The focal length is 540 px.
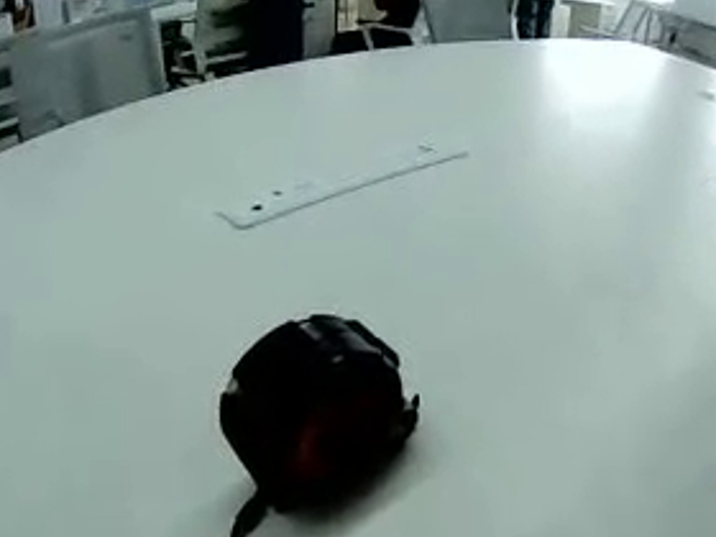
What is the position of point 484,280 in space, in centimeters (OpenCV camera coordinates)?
(10.0, 0.8, 41.9)

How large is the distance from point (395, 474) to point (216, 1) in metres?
3.39

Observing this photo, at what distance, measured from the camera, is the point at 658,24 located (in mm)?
4623

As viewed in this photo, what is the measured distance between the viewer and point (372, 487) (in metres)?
0.26

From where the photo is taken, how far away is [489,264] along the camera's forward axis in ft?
1.44

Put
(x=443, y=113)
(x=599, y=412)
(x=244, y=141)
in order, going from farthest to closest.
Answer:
1. (x=443, y=113)
2. (x=244, y=141)
3. (x=599, y=412)

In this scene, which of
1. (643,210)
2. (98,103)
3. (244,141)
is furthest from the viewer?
(98,103)

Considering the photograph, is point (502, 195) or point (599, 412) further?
point (502, 195)

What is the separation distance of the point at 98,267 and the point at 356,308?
0.830ft

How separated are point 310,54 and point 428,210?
3.46 meters

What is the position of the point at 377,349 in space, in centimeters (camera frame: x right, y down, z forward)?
(0.9, 3.7, 24.5)

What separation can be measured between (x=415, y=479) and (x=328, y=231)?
0.897 ft

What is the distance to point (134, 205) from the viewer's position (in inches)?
22.24

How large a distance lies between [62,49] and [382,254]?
4.787 ft

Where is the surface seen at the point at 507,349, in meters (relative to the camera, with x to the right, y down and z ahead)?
(0.100, 0.053, 0.350)

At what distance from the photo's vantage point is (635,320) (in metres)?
0.37

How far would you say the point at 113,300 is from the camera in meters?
0.41

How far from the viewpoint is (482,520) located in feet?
0.80

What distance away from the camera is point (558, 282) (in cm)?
41.7

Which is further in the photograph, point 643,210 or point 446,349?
point 643,210

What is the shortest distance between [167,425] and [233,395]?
9.4cm

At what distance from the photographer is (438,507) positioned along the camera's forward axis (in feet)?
0.82

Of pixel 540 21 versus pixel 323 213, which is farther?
pixel 540 21
